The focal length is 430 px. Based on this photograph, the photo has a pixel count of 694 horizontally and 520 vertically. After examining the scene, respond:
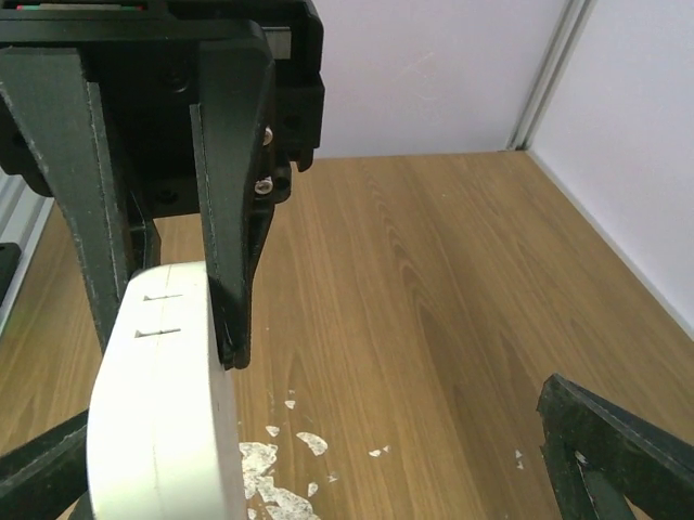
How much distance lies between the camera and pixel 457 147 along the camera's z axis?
75.5cm

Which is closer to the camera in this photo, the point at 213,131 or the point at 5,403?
the point at 213,131

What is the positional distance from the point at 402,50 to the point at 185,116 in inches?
22.04

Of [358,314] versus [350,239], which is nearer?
[358,314]

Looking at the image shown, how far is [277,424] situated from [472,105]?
0.586 m

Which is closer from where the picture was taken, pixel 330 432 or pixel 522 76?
pixel 330 432

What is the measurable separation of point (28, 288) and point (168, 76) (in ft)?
1.421

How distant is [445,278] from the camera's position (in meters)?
0.494

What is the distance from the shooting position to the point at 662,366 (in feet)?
1.430

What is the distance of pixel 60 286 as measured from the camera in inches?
17.23

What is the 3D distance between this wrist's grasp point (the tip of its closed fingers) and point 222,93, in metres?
0.081

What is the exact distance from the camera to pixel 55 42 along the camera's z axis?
0.099 meters

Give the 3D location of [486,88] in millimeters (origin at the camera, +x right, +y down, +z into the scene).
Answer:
(223, -281, 682)

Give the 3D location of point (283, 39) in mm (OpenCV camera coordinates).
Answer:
(-20, -68, 128)

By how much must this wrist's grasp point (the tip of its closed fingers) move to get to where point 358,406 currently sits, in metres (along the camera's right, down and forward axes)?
(0.008, 0.096, 0.281)

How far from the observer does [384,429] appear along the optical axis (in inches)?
14.38

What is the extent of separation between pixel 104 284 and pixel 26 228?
0.519 m

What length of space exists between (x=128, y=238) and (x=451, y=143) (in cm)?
71.8

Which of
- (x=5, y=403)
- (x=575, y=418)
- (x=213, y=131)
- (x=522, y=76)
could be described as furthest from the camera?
(x=522, y=76)

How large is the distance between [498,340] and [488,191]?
267mm

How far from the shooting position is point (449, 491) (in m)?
0.335

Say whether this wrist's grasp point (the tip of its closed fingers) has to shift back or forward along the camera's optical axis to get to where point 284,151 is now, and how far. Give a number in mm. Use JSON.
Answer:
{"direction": "forward", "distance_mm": 58}

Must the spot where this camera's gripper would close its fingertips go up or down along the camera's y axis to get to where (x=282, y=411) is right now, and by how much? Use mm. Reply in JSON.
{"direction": "down", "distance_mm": 97}

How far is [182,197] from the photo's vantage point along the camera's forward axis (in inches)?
5.93

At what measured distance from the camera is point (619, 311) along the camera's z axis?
0.484 metres

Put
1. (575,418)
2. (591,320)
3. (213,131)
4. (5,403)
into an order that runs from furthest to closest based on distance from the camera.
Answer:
(591,320) → (5,403) → (213,131) → (575,418)

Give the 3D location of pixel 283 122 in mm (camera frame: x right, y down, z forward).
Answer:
(-22, -47, 143)
